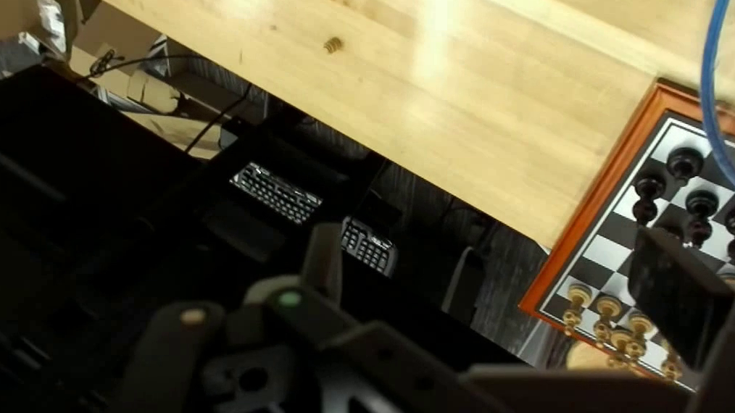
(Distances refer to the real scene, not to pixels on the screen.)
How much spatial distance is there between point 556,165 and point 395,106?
206 mm

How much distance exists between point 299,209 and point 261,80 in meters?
0.496

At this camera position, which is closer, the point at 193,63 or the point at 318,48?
the point at 318,48

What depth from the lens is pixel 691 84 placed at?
1.524 feet

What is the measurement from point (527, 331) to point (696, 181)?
1955 mm

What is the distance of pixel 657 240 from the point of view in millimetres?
144

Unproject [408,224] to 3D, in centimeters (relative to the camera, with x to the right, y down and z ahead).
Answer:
(16.8, 7.4, 216.8)

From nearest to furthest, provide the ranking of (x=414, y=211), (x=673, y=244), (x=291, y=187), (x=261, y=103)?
(x=673, y=244) → (x=291, y=187) → (x=261, y=103) → (x=414, y=211)

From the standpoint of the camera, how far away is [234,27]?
2.385 feet

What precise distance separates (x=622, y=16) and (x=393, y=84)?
0.266 metres

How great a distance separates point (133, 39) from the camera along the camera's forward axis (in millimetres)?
2245

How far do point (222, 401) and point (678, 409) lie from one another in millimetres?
84

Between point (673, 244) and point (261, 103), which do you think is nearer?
point (673, 244)

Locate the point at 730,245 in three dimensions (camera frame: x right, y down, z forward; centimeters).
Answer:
(32.8, 3.5, 46.9)

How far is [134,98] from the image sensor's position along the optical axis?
8.614 ft

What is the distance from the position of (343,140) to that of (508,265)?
1102 mm

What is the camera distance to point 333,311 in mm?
110

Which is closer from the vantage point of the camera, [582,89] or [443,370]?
[443,370]

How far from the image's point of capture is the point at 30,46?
101.39 inches

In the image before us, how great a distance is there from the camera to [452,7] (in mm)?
539

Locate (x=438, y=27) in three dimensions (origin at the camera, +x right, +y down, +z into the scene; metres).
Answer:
(0.076, -0.193, 0.562)

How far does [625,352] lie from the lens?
24.87 inches

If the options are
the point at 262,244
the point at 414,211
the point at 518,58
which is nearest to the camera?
the point at 518,58
